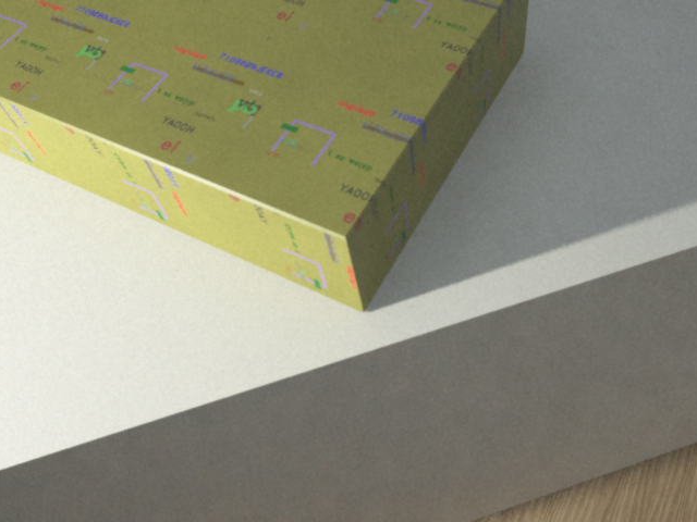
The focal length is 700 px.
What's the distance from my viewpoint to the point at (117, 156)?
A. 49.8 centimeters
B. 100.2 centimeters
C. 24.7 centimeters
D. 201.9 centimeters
C. 24.7 centimeters
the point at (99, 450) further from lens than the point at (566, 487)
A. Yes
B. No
B. No
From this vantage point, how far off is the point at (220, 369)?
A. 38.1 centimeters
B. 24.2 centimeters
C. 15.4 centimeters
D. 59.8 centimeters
B. 24.2 centimeters
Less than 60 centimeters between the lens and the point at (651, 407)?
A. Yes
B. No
A. Yes
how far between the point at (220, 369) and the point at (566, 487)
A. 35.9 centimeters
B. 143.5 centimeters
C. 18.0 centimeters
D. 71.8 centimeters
A. 35.9 centimeters
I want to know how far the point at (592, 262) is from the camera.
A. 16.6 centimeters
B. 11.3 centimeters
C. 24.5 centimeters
C. 24.5 centimeters
